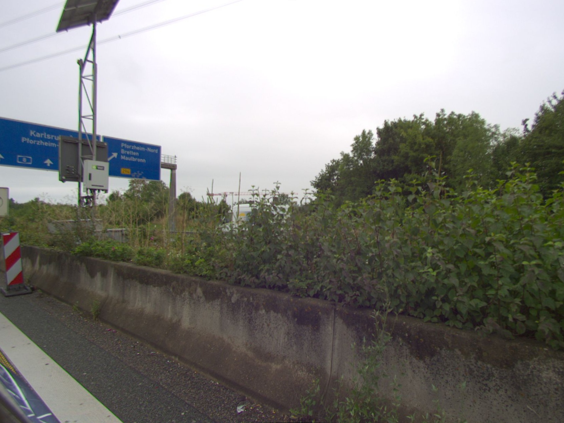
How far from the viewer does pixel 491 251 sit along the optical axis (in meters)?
2.27

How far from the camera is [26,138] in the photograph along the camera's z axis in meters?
33.8

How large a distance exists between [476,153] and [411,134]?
27.2ft

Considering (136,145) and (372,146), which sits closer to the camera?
(372,146)

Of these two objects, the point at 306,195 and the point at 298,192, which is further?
the point at 298,192

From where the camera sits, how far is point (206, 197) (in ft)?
16.5

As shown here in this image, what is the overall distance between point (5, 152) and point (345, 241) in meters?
39.5

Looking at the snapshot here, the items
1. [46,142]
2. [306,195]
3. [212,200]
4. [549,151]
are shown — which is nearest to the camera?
[306,195]

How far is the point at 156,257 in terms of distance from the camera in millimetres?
5024

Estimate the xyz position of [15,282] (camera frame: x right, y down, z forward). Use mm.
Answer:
(-5257, 1360, 7153)

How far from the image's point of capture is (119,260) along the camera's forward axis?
5531mm

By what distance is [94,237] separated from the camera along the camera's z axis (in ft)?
23.0

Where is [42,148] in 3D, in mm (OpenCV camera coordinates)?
(-22978, -5881, 34719)

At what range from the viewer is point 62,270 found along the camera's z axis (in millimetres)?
6711

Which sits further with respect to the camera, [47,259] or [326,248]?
[47,259]

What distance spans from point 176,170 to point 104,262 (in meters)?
41.8

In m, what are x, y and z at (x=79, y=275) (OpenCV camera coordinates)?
(-3.41, 1.05, 6.07)

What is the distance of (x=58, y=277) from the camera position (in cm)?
681

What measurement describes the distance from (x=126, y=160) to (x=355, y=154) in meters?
25.6

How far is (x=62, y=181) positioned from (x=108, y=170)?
1168 mm

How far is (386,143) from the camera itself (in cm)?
3429

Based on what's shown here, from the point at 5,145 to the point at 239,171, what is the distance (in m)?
38.2

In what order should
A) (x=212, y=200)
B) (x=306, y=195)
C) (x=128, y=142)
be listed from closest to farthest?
1. (x=306, y=195)
2. (x=212, y=200)
3. (x=128, y=142)
